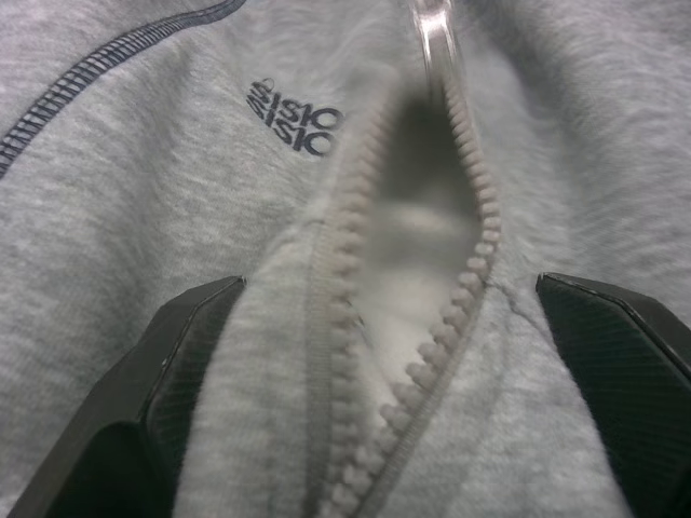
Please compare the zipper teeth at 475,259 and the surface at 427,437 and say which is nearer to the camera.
The surface at 427,437

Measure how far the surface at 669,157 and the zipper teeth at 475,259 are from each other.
5.7 cm

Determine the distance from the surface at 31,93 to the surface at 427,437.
9.8 cm

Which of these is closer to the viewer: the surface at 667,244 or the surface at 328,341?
The surface at 328,341

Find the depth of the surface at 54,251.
7.3 cm

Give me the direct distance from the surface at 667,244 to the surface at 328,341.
8.0 cm

